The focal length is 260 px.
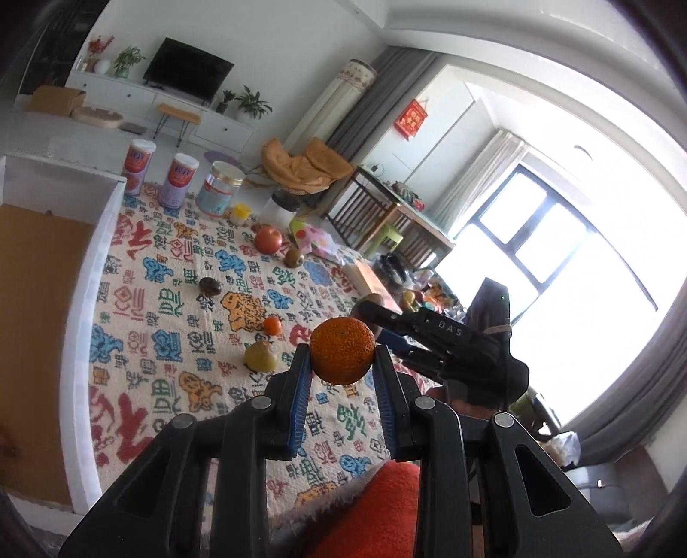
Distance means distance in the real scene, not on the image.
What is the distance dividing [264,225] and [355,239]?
1.85 m

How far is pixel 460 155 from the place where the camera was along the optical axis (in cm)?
309.0

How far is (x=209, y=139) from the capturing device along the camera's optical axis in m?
2.25

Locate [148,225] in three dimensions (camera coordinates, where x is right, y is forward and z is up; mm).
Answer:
(-394, 431, 122)

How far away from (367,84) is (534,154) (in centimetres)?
251.2

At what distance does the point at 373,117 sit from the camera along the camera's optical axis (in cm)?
241.2

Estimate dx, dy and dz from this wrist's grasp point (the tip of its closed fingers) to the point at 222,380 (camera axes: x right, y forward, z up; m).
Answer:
(-0.166, 0.200, -0.102)

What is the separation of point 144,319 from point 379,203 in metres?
2.27

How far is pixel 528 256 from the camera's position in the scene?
2798 millimetres

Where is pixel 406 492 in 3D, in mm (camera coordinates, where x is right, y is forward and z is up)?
(101, 302, -317)

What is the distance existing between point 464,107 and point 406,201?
1.60 meters

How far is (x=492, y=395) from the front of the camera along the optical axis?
20.3 centimetres

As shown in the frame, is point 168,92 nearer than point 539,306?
Yes

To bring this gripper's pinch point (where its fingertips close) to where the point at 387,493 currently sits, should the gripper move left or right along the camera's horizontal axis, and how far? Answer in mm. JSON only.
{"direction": "right", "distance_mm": 71}

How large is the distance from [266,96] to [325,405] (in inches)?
121.08

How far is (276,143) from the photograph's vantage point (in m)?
2.05

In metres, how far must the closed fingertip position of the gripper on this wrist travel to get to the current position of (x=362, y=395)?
0.40

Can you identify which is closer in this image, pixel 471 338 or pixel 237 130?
pixel 471 338

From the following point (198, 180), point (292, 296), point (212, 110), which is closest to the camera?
point (292, 296)

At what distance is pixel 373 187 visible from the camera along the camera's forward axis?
8.504 feet

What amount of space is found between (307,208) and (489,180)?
2474 mm

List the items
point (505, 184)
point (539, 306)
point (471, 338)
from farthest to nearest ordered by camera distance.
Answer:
1. point (505, 184)
2. point (539, 306)
3. point (471, 338)

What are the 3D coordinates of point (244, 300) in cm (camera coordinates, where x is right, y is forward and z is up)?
(-18.1, 47.8, -3.1)

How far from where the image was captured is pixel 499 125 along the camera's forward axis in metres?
2.85

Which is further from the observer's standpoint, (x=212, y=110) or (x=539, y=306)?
(x=539, y=306)

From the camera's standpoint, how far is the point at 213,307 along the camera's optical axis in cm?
41.6

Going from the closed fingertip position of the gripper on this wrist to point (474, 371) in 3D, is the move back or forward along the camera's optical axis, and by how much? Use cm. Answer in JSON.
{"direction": "forward", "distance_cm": 7.9}
